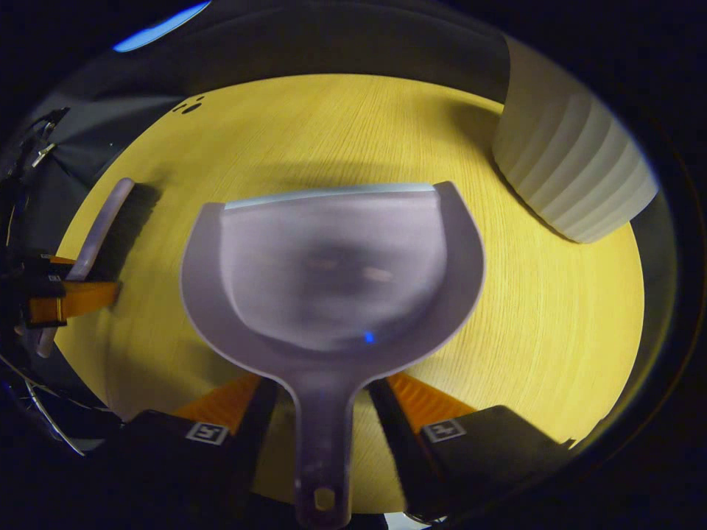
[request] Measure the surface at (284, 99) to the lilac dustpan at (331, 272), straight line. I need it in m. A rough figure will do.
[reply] 0.39 m
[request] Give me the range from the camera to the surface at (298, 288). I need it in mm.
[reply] 179 mm
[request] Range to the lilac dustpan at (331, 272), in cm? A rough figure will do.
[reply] 18 cm
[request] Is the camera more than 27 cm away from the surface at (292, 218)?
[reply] no
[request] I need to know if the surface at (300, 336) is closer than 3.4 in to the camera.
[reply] no
